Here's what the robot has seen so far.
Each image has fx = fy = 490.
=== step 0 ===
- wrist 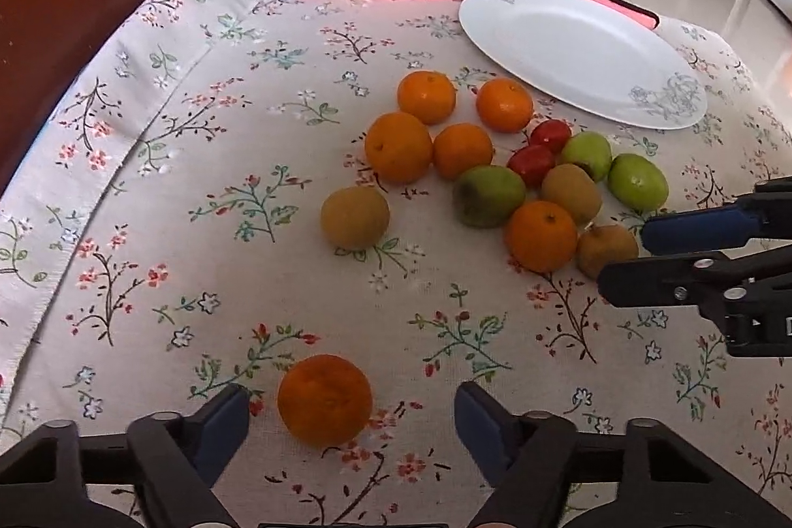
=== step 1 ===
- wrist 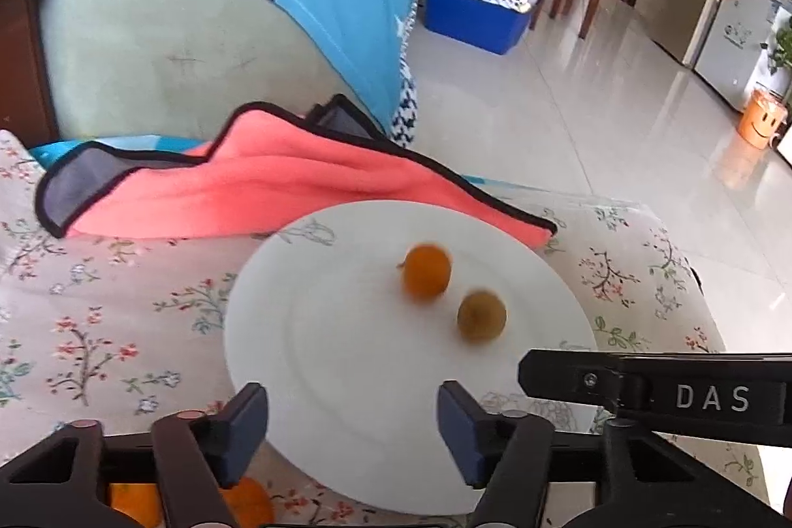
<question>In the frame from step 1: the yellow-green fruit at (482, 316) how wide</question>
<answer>0.028 m.</answer>
